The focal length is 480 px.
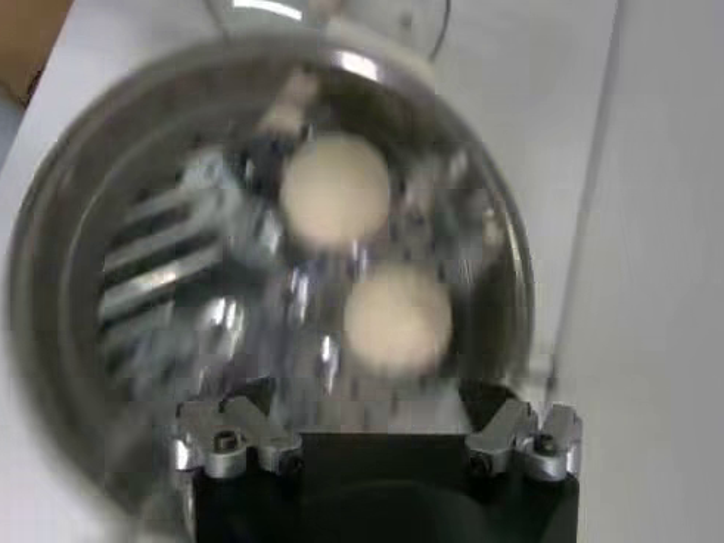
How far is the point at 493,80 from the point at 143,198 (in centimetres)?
43.6

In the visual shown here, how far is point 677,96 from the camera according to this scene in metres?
0.56

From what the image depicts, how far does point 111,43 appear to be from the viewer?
469mm

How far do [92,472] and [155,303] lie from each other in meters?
0.11

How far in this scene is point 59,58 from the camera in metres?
0.46

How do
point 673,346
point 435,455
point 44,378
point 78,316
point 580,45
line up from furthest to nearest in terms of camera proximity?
point 580,45 > point 673,346 > point 78,316 > point 44,378 > point 435,455

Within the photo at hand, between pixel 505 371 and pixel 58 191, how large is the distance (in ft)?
0.91

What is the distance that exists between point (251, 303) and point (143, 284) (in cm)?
7.1

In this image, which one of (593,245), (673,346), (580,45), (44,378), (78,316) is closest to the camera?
(44,378)

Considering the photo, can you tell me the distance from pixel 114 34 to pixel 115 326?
0.33 metres

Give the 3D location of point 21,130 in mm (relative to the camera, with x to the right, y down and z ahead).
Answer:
(-319, -132, 438)

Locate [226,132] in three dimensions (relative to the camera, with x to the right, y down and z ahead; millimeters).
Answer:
(-97, -99, 341)

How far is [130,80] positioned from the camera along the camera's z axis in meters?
0.26

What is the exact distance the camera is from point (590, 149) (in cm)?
60.7

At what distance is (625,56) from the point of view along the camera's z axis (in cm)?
61.5

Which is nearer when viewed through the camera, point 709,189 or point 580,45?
point 709,189

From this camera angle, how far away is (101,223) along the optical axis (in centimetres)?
30.5

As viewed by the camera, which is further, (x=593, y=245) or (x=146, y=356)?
(x=593, y=245)

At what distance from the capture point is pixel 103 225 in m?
0.31

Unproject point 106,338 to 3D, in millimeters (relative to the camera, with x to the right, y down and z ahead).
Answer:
(-164, 43, 303)

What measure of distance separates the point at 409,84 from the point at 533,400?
0.39 m

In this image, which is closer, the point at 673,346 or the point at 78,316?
the point at 78,316

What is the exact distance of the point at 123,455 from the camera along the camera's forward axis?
27.8 centimetres
